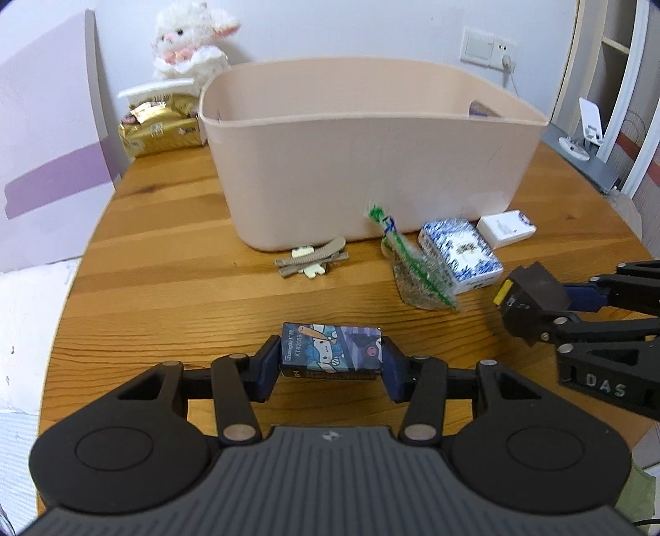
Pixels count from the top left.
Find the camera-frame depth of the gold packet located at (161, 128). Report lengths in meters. 0.346 meters
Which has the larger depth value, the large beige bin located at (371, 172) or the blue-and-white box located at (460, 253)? The blue-and-white box
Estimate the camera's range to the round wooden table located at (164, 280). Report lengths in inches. 8.8 inches
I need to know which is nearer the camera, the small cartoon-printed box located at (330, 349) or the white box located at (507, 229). The small cartoon-printed box
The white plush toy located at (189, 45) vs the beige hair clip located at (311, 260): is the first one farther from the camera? Yes
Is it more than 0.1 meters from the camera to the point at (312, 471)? No
